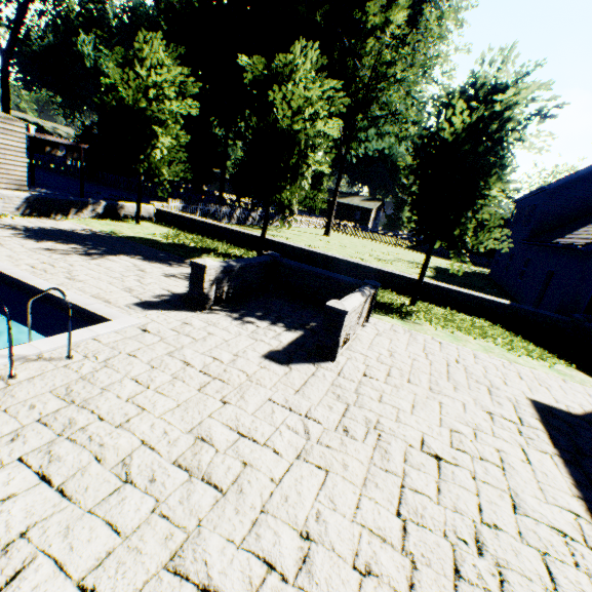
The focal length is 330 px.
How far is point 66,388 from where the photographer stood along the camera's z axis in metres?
3.99

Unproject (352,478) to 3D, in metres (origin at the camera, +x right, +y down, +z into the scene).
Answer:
(0.62, 2.00, 3.51)

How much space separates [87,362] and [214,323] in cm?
253

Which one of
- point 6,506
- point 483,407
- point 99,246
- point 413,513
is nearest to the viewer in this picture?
point 6,506

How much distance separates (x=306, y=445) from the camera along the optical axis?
386 cm

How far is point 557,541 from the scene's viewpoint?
325 centimetres

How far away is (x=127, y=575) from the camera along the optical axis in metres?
2.26

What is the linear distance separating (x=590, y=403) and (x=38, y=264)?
42.1 feet

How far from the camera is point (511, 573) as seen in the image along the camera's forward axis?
2.82 m

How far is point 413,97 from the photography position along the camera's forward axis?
53184 mm

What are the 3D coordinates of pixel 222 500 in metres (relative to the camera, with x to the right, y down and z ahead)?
(-0.68, 1.87, 2.96)

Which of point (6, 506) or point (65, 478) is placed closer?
point (6, 506)

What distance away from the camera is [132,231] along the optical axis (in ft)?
47.6

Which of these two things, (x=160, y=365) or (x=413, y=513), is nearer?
(x=413, y=513)

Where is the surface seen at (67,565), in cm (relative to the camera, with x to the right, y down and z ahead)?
(-159, 188, 225)

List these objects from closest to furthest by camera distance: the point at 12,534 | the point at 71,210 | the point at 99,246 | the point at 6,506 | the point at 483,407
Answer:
the point at 12,534 < the point at 6,506 < the point at 483,407 < the point at 99,246 < the point at 71,210

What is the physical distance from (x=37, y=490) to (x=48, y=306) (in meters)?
5.05

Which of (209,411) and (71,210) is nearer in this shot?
(209,411)

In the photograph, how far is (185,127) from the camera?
3885 cm

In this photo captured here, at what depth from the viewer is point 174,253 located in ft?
39.6

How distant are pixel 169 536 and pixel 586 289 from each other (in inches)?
647

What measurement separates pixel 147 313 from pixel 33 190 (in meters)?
20.1

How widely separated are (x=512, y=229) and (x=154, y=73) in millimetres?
27558
